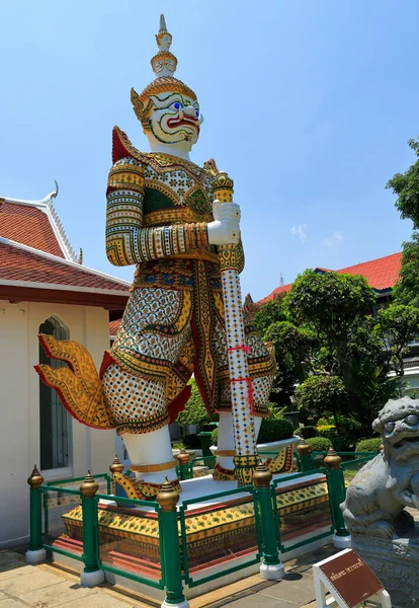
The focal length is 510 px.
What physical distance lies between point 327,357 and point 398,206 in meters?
4.56

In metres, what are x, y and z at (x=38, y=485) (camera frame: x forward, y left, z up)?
(5.17, 1.71, -1.82)

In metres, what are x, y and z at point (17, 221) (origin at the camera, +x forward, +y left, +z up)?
(9.41, 3.50, 1.51)

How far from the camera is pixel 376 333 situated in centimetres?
1453

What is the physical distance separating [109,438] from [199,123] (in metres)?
4.19

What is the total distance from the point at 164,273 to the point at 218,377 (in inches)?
47.1

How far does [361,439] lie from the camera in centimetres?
1201

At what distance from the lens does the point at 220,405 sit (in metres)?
5.28

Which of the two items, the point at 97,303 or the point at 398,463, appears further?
the point at 97,303

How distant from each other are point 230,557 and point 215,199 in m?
3.22

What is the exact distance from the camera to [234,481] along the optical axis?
5.18m

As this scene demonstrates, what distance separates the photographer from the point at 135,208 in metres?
4.98

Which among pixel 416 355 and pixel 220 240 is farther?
pixel 416 355

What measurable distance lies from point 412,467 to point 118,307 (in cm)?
468

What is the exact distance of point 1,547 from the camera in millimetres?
5582

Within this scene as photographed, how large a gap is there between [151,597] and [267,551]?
976mm

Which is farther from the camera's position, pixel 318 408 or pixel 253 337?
pixel 318 408

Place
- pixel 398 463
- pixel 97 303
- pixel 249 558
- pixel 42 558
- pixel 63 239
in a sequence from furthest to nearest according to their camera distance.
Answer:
pixel 63 239
pixel 97 303
pixel 42 558
pixel 249 558
pixel 398 463

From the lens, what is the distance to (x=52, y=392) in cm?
752

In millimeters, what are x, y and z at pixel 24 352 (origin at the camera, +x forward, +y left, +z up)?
(6297, 2259, -588)

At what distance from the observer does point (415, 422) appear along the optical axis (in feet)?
10.2

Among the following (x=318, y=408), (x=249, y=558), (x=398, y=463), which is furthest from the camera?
(x=318, y=408)

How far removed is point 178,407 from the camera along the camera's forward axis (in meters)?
5.49
